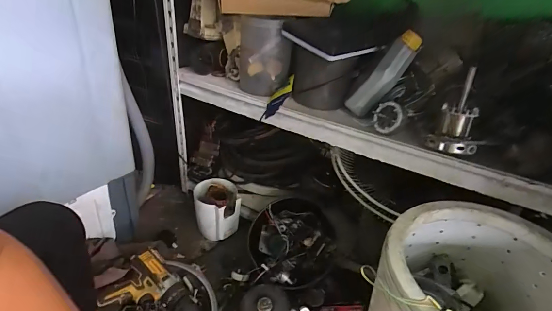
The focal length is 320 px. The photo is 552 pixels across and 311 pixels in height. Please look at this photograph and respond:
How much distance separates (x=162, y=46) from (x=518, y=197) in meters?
0.867

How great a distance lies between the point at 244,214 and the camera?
0.997 m

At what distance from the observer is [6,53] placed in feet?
1.596

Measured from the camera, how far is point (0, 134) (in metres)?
0.548

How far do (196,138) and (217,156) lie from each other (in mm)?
94

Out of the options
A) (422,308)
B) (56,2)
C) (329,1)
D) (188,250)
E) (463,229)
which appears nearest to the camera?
(422,308)

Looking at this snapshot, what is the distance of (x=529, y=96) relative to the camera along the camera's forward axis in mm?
597

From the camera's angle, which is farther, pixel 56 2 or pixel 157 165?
pixel 157 165

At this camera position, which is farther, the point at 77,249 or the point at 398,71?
the point at 398,71

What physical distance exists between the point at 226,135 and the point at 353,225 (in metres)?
0.486

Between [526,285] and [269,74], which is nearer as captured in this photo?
[526,285]

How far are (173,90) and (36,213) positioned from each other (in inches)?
20.13

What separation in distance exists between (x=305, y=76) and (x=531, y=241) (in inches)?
20.90

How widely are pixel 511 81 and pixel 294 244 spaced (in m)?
0.604

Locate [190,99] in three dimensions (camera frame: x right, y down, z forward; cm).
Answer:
(-24.2, -15.9, 90.3)

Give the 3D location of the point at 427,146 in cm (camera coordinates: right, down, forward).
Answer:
(29.6, -1.8, 62.3)

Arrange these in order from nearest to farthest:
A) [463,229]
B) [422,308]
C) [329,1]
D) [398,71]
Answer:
[422,308] → [463,229] → [398,71] → [329,1]

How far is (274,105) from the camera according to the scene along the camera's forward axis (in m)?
0.731

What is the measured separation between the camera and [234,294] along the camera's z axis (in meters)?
0.797

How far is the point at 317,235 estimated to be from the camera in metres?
0.808

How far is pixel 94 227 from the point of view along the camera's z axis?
75.7 cm

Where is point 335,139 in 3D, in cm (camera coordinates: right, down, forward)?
(13.3, -3.6, 71.4)

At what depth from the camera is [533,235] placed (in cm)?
49.5
